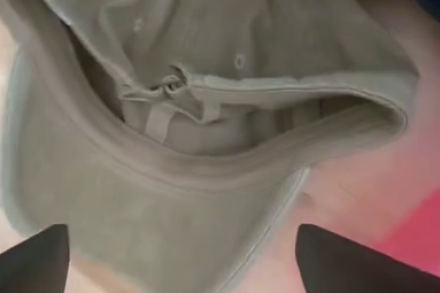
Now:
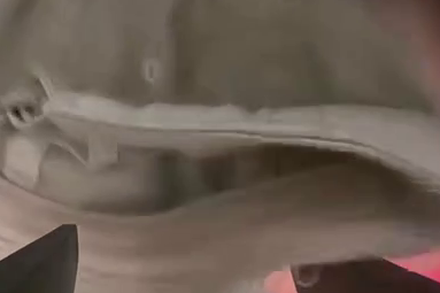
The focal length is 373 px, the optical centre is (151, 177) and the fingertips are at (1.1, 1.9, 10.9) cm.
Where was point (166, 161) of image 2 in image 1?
[249, 116]
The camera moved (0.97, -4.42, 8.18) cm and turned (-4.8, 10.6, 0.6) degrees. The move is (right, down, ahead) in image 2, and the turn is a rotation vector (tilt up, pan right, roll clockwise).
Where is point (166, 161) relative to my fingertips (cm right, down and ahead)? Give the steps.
In image 1: (249, 116)
Lens distortion: small
Without the rotation = (249, 116) rotated by (4.8, -10.6, -0.6) degrees = (178, 85)
Disparity in y = 85 - 161 = -76 px
Pixels from centre = 85 - 177 = -92 px
Depth = (focal length · move down - pixels from centre · move ahead) / disparity = (373 · (-4.42) - (-92) · 8.18) / (-76) = (-1648.66 - (-752.56)) / (-76) = -896.1 / (-76) = 11.8 cm
Right of the camera = (x - centre x) · depth / focal length = (166 - 151) · 11.8 / 373 = 0.5 cm
Down from the camera = (y - centre y) · depth / focal length = (161 - 177) · 11.8 / 373 = -0.5 cm
From the fingertips = (right, down, depth) - fingertips = (0.5, -0.5, 11.8) - (1.1, 1.9, 10.9) = (-0.6, -2.4, 0.9) cm
Between the fingers? no
